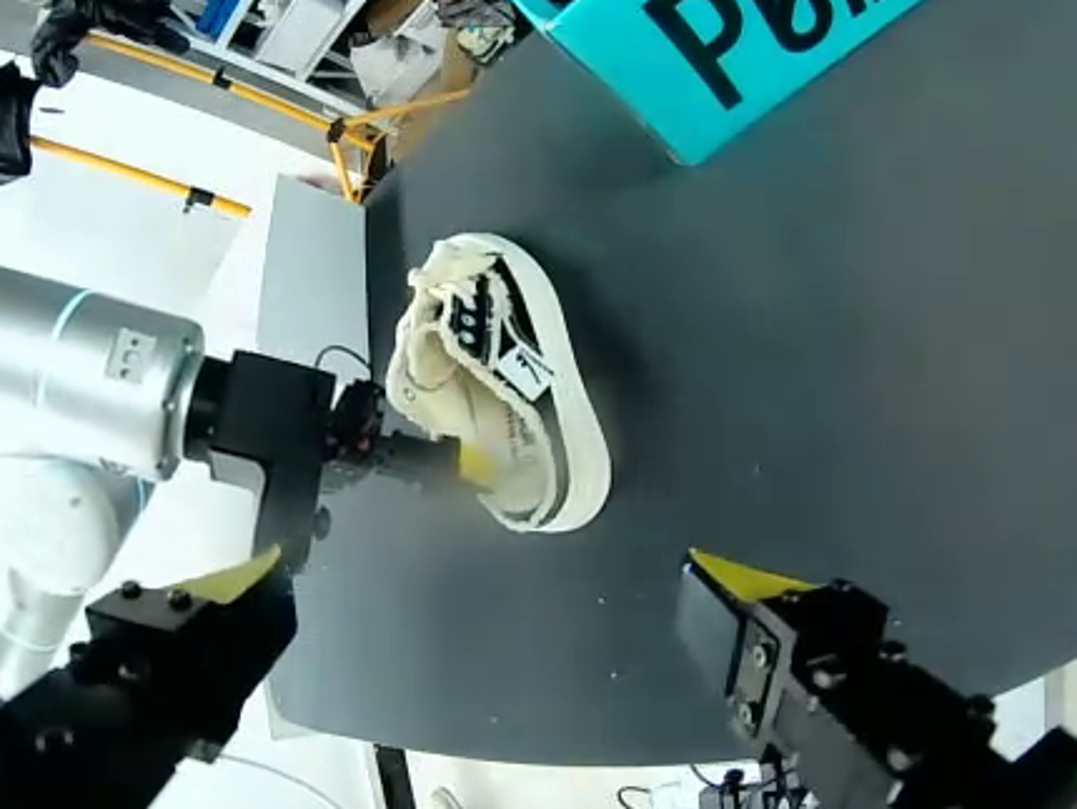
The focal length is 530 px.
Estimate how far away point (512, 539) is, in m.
0.38
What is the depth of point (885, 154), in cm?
22.3
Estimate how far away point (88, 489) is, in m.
0.24
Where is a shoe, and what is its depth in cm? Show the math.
Position in the image: (482, 371)
Opposite edges: (409, 418), (575, 362)
Size in pixels = √((575 - 409)² + (418 - 362)²) = 175 px
Real size ≈ 11.5 cm
Depth = focal length × real size / size in pixels = 530 × 11.5 / 175 = 34.8 cm
